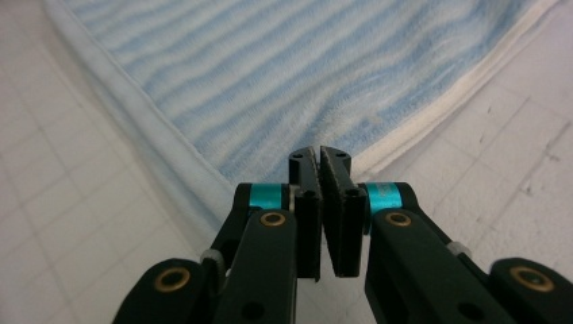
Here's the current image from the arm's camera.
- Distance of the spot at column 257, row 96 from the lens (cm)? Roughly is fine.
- The depth is 16 cm.
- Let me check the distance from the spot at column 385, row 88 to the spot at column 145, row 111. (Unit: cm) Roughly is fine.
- It's about 13 cm.
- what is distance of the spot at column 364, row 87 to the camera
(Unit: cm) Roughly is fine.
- Close to 16 cm.
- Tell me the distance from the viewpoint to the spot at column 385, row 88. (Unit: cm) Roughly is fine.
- About 16 cm from the camera.
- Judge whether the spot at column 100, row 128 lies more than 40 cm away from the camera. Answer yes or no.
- No
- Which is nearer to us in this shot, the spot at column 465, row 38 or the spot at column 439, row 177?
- That's the spot at column 439, row 177.
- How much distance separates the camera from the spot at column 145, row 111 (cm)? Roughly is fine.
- Roughly 16 cm.
